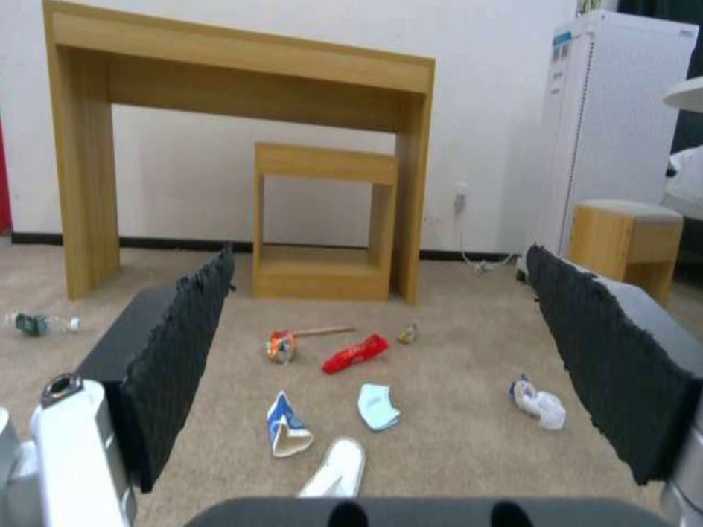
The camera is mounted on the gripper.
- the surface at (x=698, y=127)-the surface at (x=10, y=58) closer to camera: surface at (x=10, y=58)
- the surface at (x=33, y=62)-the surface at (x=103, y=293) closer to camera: surface at (x=103, y=293)
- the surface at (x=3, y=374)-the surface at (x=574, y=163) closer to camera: surface at (x=3, y=374)
